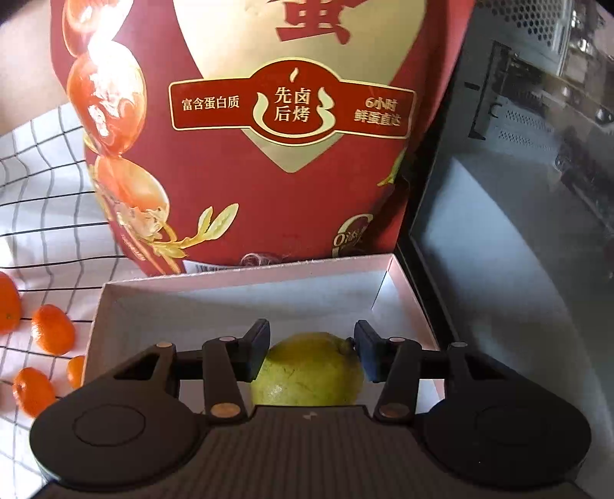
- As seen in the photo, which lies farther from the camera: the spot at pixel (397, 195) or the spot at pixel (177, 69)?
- The spot at pixel (397, 195)
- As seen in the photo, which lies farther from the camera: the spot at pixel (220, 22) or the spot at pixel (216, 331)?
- The spot at pixel (216, 331)
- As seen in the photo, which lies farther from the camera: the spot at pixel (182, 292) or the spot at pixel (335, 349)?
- The spot at pixel (182, 292)
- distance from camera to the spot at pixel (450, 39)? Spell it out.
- Ninety-six millimetres
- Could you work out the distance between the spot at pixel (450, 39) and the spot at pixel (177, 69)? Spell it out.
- One hundred thirty-one millimetres
